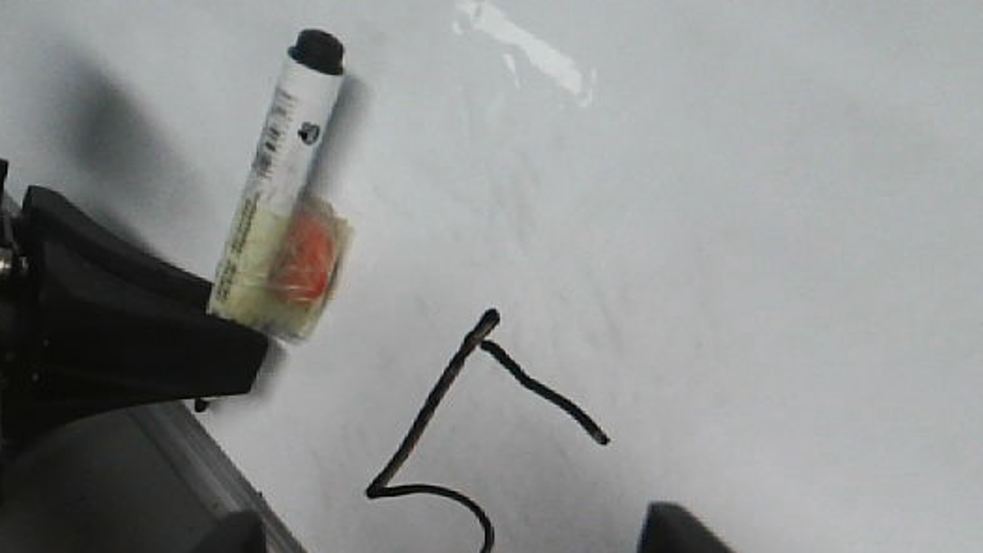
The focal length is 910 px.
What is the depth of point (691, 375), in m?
0.225
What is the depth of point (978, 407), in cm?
19.0
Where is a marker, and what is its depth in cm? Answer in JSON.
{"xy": [311, 74], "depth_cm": 25.4}
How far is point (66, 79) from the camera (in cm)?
36.1
